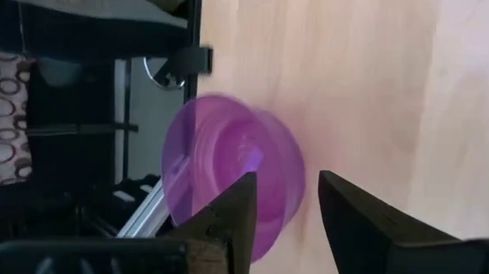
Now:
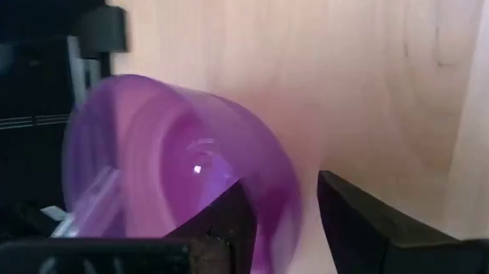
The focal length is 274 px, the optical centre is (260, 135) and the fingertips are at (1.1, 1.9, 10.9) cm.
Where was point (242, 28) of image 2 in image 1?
[293, 65]
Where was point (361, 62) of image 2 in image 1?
[363, 90]
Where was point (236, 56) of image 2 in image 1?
[287, 84]
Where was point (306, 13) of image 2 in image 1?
[333, 59]
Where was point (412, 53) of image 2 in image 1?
[392, 84]
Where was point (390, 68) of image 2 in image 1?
[380, 93]
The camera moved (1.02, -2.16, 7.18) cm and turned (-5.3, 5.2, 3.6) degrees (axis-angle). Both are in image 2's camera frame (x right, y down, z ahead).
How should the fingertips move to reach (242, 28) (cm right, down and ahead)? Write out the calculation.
In image 1: (293, 65)
Lens distortion: small
Corrected for the turn = (293, 65) rotated by (5.3, -5.2, -3.6) degrees = (263, 37)
Parallax in x = 263 - 242 = 21 px
Pixels from centre = 263 - 260 = 3 px
Depth = (focal length * move right - pixels from centre * move ahead) / parallax = (274 * 1.02 - 3 * 7.18) / 21 = (279.48 - 21.54) / 21 = 257.94 / 21 = 12.3 cm
Right of the camera = (x - centre x) * depth / focal length = (242 - 260) * 12.3 / 274 = -0.8 cm
Down from the camera = (y - centre y) * depth / focal length = (28 - 135) * 12.3 / 274 = -4.8 cm
From the fingertips = (right, down, depth) - fingertips = (-0.8, -4.8, 12.3) - (1.1, 1.9, 10.9) = (-1.9, -6.7, 1.4) cm
Between the fingers? no
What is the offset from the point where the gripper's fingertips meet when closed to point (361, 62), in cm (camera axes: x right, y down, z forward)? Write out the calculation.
In image 1: (363, 90)
Lens distortion: small
Corrected for the turn = (363, 90) rotated by (5.3, -5.2, -3.6) degrees = (334, 60)
Parallax in x = 334 - 361 = -27 px
Pixels from centre = 334 - 260 = 74 px
Depth = (focal length * move right - pixels from centre * move ahead) / parallax = (274 * 1.02 - 74 * 7.18) / (-27) = (279.48 - 531.32) / (-27) = -251.84 / (-27) = 9.3 cm
Right of the camera = (x - centre x) * depth / focal length = (361 - 260) * 9.3 / 274 = 3.4 cm
Down from the camera = (y - centre y) * depth / focal length = (62 - 135) * 9.3 / 274 = -2.5 cm
From the fingertips = (right, down, depth) - fingertips = (3.4, -2.5, 9.3) - (1.1, 1.9, 10.9) = (2.3, -4.4, -1.6) cm
Between the fingers? no
